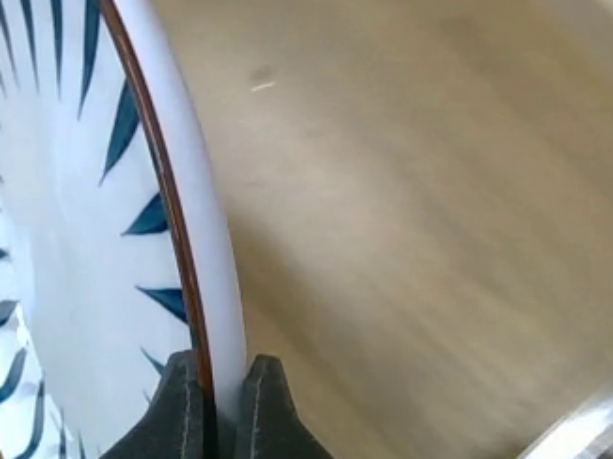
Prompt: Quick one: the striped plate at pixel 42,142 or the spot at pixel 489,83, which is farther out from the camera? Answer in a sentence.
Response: Looking at the spot at pixel 489,83 and the striped plate at pixel 42,142, the one further back is the spot at pixel 489,83.

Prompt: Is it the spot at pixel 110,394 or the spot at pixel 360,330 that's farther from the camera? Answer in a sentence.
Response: Of the two, the spot at pixel 110,394 and the spot at pixel 360,330, the farther is the spot at pixel 360,330.

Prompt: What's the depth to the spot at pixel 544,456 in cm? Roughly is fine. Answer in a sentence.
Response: The distance between the lens and the spot at pixel 544,456 is 36 cm.

